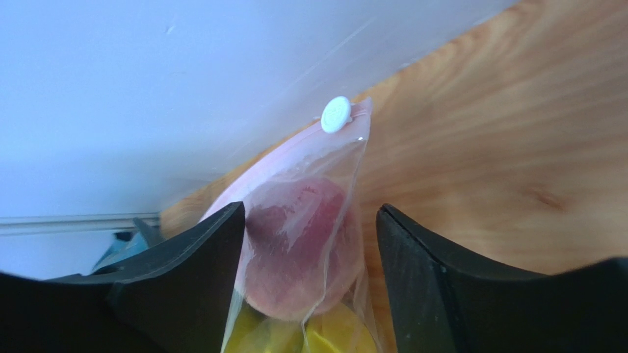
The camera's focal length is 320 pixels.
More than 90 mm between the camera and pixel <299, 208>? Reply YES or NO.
YES
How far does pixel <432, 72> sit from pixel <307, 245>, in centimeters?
~11.3 cm
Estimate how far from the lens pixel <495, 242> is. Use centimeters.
~14.1 cm
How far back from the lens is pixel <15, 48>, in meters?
~0.144 m
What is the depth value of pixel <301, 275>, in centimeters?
~14.2 cm
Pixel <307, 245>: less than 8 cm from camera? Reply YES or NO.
NO
